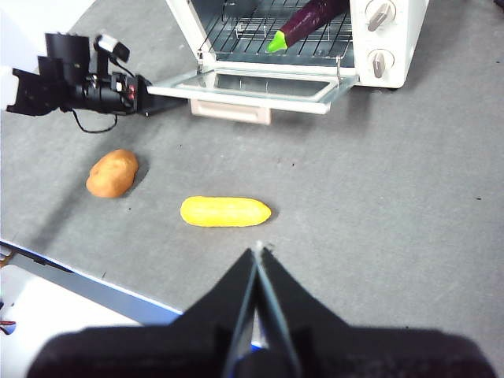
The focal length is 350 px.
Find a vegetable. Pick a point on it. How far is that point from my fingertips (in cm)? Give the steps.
Where the fingertips would meet: at (258, 256), depth ≈ 13.4 cm
Vegetable: at (205, 212), depth ≈ 50.3 cm
Forward = object depth - fingertip depth = 50.3 - 13.4 = 36.9 cm
Right of the fingertips ≈ -7.4 cm
Down from the fingertips ≈ 0.9 cm
Total distance = sqrt(forward^2 + right^2 + down^2) = sqrt(36.9^2 + (-7.4)^2 + 0.9^2) = 37.6 cm
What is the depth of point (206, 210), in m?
0.50
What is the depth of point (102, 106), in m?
0.57
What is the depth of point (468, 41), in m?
0.58
